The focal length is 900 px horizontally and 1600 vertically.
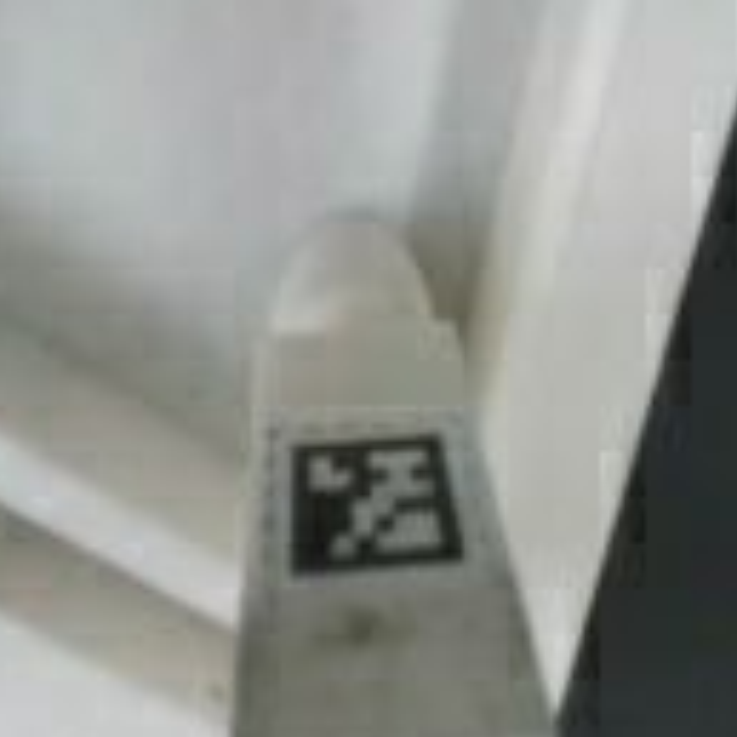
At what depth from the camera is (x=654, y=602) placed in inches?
7.67

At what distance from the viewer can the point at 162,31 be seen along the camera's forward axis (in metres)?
0.165

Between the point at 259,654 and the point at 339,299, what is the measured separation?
0.061 metres

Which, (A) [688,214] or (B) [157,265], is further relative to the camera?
(B) [157,265]

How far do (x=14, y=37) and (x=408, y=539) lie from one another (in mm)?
99

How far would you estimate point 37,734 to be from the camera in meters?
0.163

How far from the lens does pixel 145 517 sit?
6.15 inches

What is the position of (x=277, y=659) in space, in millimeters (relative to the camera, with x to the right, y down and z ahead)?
(-9, 17, 94)

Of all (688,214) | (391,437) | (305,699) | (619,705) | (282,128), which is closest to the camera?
(305,699)

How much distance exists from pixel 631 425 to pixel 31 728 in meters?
0.109

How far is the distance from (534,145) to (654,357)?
0.029 m

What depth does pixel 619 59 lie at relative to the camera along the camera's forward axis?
0.143 metres

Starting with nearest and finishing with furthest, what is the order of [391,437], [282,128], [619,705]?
[391,437]
[282,128]
[619,705]

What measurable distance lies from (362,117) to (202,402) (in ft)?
0.146

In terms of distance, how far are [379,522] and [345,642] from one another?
0.015 m

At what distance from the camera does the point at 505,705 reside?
8.8 centimetres

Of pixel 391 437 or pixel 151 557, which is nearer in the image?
pixel 391 437

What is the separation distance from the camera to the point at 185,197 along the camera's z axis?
171 mm

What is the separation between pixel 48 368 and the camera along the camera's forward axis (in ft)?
0.561

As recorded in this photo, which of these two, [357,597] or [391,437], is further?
[391,437]

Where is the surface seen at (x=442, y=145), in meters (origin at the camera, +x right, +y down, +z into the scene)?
(0.014, -0.024, 0.171)

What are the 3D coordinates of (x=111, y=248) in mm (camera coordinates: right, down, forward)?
(-48, -13, 173)

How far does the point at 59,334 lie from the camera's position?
175mm
